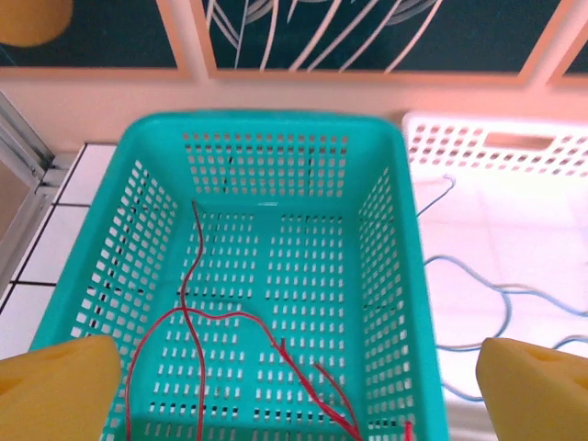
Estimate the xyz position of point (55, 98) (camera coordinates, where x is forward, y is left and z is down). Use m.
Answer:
(0.424, 0.279, -0.146)

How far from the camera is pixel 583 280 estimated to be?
0.358 meters

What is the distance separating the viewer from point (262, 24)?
336mm

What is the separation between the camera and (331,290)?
36.0 cm

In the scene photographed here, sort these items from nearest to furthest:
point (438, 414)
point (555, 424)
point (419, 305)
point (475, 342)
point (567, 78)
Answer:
point (555, 424)
point (438, 414)
point (419, 305)
point (475, 342)
point (567, 78)

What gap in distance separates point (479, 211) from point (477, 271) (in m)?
0.076

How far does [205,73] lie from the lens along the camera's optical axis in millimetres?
384

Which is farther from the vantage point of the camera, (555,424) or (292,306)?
(292,306)

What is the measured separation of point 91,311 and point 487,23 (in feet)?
1.357

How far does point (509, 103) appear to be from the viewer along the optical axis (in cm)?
39.0

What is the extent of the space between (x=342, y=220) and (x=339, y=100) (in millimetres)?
132

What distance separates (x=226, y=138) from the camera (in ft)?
1.182

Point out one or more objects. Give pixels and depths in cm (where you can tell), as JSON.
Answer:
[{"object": "red cable", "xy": [184, 308]}, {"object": "green basket", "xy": [276, 138], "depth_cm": 35.7}]

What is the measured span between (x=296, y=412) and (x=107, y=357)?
0.252 metres

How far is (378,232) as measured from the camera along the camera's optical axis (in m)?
0.328

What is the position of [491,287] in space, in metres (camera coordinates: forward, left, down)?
(0.357, -0.198, 0.064)

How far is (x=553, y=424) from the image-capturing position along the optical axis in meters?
0.069

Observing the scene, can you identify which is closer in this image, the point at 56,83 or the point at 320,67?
the point at 320,67
